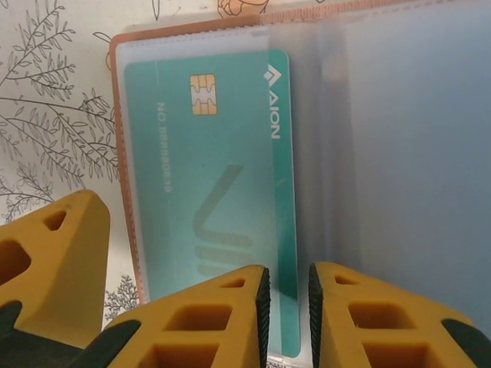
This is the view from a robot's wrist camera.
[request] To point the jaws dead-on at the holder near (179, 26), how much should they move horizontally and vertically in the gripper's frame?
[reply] 3.5 cm to the left and 5.8 cm up
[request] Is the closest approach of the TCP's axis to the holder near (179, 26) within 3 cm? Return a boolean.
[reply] false
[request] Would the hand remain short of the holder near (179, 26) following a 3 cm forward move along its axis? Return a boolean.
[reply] true
